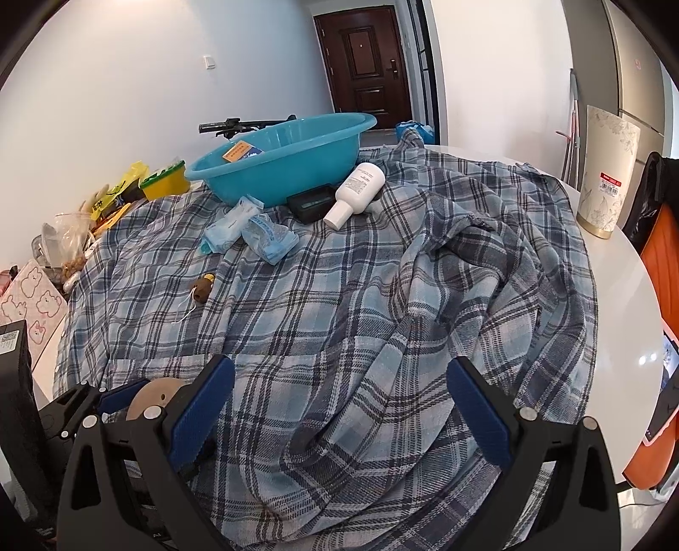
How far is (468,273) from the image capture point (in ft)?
0.63

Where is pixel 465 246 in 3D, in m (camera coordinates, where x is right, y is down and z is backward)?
(0.114, -0.033, -0.214)

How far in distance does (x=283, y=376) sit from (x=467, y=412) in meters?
0.12

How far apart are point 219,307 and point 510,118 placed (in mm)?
1780

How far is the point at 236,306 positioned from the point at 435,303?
6.96 inches

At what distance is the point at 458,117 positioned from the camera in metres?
1.21

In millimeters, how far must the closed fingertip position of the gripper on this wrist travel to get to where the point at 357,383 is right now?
29

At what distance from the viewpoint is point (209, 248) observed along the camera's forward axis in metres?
0.31

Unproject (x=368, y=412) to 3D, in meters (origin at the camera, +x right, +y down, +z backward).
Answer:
(0.017, 0.073, -0.135)

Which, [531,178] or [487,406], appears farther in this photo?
[531,178]

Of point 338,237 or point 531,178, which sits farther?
point 531,178

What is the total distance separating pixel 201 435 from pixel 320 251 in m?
0.22

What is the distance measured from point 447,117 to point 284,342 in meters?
1.62

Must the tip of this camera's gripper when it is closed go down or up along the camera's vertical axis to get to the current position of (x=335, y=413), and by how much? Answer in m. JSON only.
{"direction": "down", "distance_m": 0.036}

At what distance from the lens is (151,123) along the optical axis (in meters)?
0.73

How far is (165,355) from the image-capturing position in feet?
0.66

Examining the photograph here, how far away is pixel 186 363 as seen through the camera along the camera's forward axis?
0.19m

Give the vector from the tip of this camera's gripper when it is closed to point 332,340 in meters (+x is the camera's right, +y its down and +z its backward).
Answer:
(-0.005, 0.003, -0.049)

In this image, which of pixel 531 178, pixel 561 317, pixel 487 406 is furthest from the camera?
pixel 531 178

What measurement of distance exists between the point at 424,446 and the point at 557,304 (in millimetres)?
154

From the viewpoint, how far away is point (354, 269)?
233mm

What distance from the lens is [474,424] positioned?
76mm

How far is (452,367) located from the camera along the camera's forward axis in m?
0.10

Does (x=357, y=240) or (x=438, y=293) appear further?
(x=357, y=240)

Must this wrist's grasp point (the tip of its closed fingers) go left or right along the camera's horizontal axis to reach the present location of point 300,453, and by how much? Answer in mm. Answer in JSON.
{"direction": "left", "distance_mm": 22}

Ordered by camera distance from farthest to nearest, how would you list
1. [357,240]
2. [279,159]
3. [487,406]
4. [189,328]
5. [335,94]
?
[335,94] → [279,159] → [357,240] → [189,328] → [487,406]

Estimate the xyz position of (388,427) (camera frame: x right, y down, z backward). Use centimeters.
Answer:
(2.9, 8.3, -13.2)
